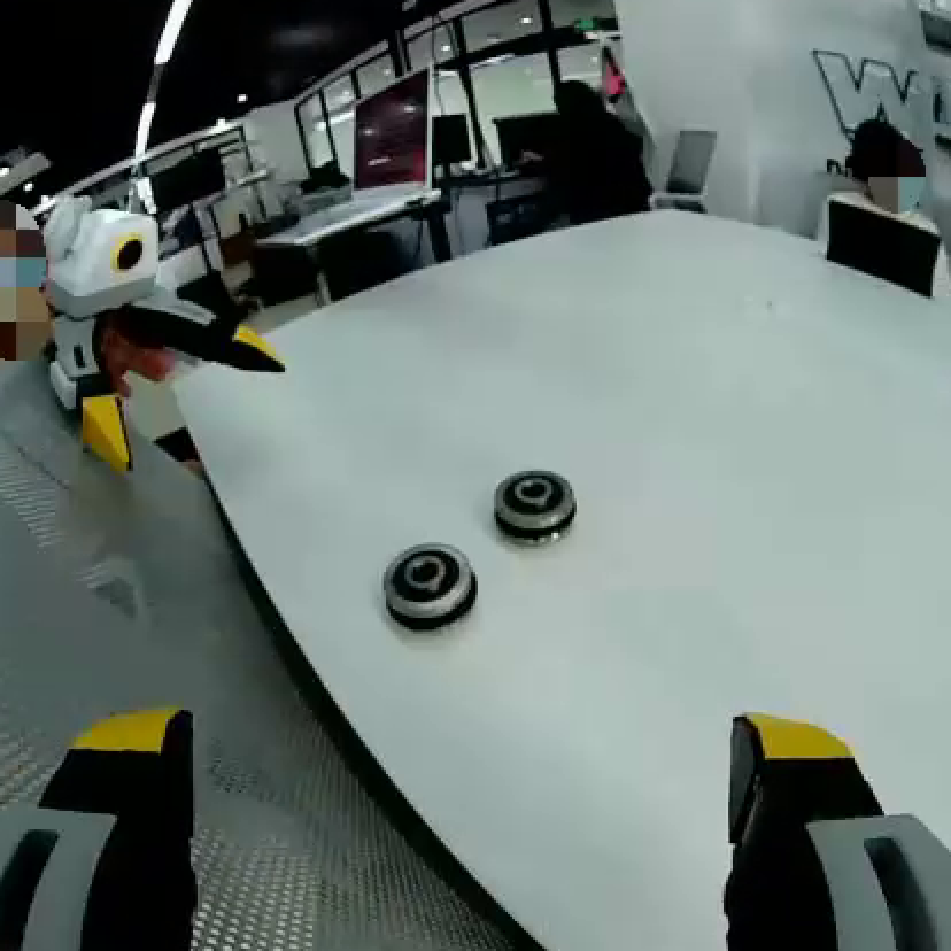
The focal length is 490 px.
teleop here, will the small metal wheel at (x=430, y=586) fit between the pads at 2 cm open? no
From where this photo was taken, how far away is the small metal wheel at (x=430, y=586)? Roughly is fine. I'd say 21 cm.
